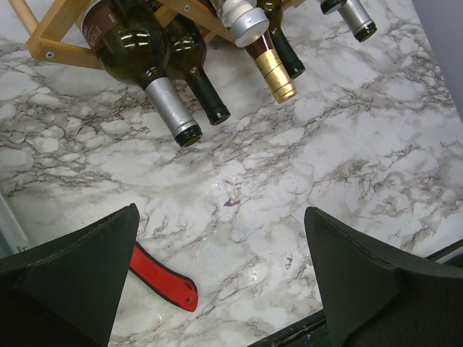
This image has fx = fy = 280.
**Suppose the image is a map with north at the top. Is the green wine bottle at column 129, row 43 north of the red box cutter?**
yes

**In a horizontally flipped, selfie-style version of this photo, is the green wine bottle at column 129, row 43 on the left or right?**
right

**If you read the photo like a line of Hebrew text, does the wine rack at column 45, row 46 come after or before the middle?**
after

